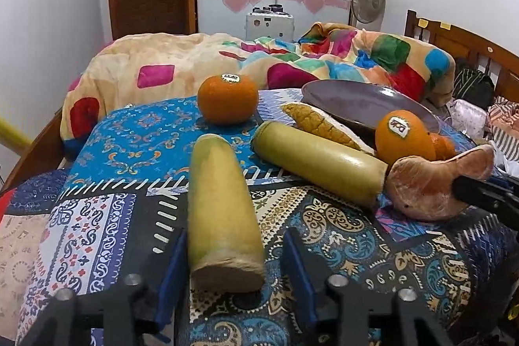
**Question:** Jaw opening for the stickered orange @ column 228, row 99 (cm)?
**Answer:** 6.4 cm

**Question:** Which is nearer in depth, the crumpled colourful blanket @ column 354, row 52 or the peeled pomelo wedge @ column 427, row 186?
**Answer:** The peeled pomelo wedge

